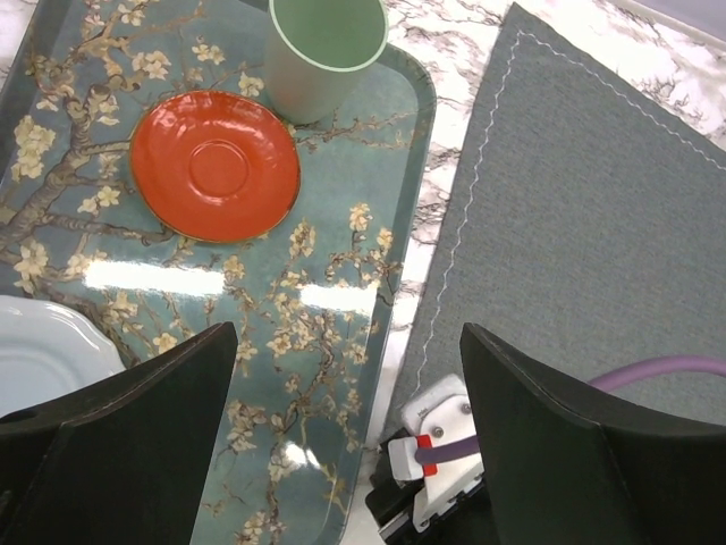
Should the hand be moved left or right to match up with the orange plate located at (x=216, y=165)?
left
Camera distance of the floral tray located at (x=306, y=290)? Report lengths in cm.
36.2
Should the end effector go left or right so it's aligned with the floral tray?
left
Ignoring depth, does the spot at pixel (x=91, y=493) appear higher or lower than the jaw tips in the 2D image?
lower
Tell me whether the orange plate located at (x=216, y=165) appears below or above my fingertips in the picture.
above
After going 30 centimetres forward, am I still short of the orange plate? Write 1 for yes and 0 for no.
0
